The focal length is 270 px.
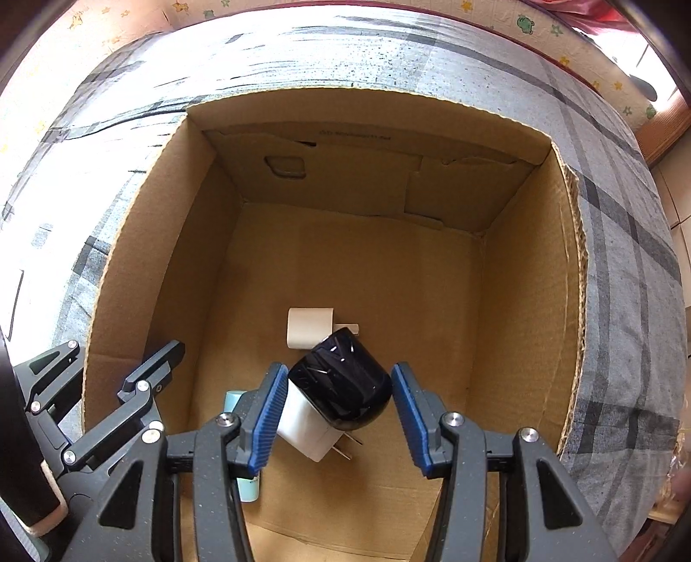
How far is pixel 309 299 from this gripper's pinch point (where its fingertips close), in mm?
78

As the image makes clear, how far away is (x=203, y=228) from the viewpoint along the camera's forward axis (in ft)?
0.544

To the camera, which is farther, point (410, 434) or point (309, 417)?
point (309, 417)

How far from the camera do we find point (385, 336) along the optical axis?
0.183 m

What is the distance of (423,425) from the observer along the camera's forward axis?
74 mm

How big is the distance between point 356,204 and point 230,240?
109mm

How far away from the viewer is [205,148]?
140 mm

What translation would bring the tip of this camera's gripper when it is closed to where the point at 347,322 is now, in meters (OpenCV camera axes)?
(0.004, -0.021, 0.058)

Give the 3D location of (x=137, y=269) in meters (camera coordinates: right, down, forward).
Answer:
(-0.110, -0.017, 0.114)

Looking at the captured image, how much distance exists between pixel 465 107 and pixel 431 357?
15.7 cm

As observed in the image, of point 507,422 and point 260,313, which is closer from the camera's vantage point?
point 507,422

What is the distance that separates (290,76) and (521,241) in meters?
0.384

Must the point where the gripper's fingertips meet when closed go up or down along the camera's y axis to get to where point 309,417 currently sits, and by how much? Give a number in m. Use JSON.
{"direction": "down", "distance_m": 0.034}

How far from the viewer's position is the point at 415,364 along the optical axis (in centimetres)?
17.7

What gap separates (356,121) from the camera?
0.117 metres

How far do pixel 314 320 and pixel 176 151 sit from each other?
0.453 feet

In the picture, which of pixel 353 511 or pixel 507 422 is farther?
pixel 353 511

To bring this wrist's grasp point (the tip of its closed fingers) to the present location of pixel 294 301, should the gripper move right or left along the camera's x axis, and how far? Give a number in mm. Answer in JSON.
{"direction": "left", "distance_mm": 35}

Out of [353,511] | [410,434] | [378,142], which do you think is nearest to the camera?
[410,434]

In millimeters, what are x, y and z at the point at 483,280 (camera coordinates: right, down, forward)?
(109, -15, 182)

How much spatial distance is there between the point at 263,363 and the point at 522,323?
0.556 ft

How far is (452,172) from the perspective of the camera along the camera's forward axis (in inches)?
5.32

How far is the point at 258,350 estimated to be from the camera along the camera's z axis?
0.616 ft

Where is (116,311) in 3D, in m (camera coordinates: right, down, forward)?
(-0.117, 0.006, 0.103)

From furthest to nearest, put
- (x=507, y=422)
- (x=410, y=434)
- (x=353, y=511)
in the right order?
(x=353, y=511), (x=507, y=422), (x=410, y=434)

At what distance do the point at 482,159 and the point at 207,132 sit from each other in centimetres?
16.8

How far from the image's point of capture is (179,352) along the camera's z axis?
15.0 cm
